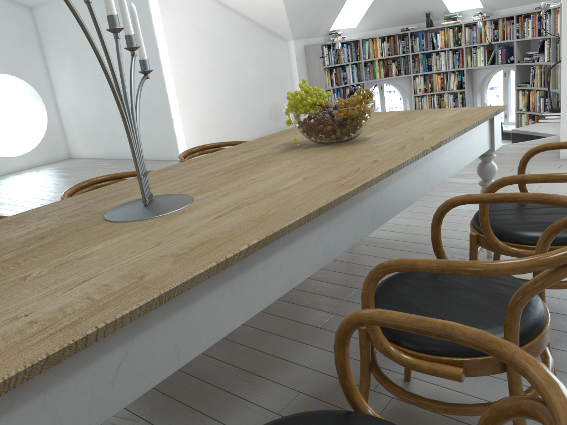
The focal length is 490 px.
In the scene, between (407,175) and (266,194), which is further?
(407,175)

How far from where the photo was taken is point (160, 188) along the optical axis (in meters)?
1.71

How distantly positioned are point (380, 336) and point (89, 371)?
26.9 inches

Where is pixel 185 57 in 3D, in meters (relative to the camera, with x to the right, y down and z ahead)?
(-1.35, -1.95, 6.80)

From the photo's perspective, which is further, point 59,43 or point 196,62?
point 59,43

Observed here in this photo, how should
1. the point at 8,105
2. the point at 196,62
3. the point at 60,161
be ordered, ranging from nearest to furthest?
1. the point at 196,62
2. the point at 60,161
3. the point at 8,105

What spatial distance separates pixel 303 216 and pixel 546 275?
54 cm

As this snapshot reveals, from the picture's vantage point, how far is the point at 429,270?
1.06 metres

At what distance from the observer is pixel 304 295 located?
251 centimetres

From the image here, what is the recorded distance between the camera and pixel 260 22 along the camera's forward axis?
7790 millimetres

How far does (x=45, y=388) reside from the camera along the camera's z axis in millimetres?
763

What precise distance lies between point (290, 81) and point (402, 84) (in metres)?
2.37

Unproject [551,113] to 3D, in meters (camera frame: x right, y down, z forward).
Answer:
(3.24, -1.03, 5.94)

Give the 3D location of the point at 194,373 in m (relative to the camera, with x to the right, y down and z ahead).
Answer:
(-0.36, 0.71, 2.00)

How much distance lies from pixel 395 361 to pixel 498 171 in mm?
3463

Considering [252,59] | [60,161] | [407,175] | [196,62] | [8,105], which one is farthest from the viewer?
[8,105]

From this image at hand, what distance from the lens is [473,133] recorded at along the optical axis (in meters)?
2.20

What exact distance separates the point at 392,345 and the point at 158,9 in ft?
20.4

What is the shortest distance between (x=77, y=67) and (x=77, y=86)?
13.2 inches

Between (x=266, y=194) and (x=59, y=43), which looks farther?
(x=59, y=43)

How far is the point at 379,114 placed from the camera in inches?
108

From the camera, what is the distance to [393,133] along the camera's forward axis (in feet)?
6.91

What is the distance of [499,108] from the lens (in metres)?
2.36
